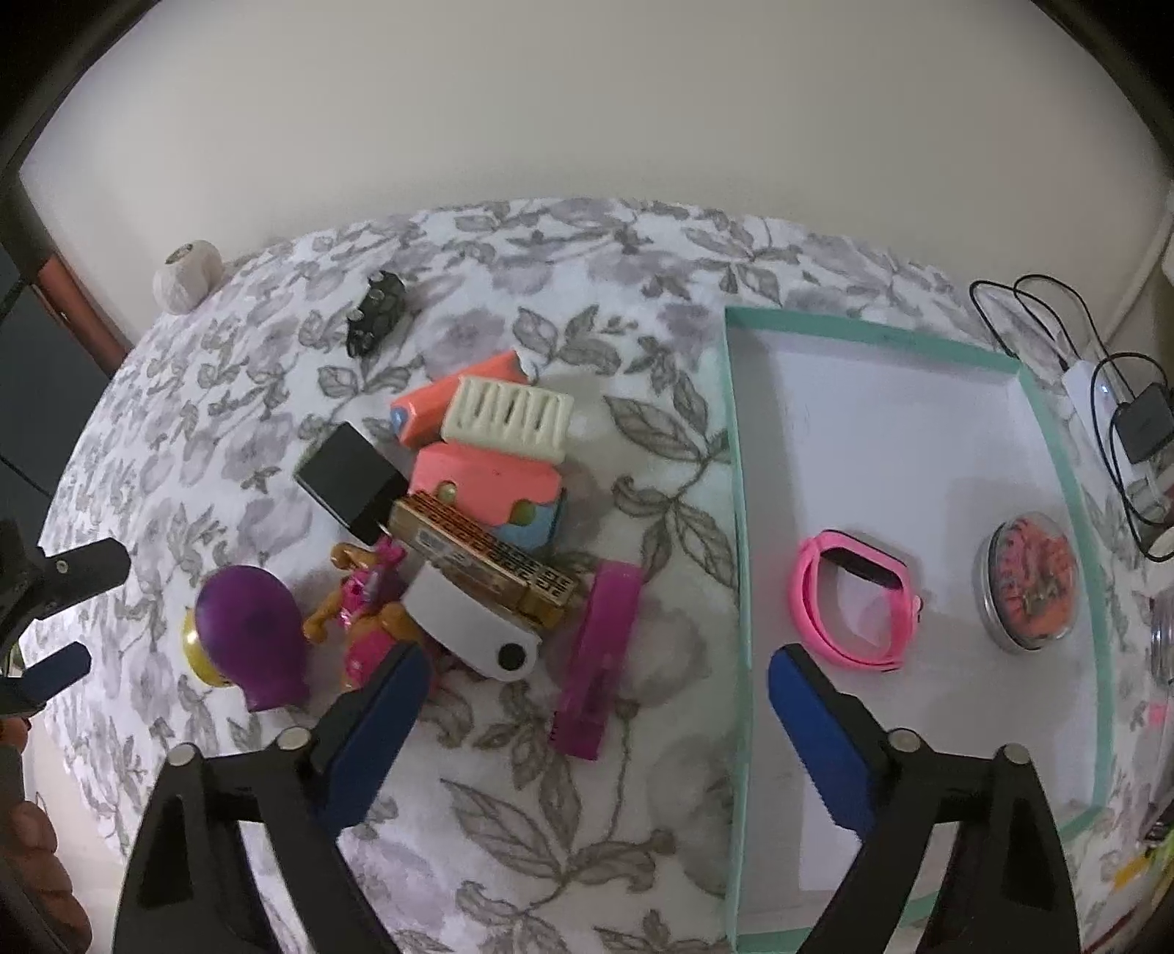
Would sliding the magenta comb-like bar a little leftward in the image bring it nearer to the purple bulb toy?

yes

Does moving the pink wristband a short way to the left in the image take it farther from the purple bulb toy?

no

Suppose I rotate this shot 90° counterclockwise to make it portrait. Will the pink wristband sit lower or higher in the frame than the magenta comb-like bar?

higher

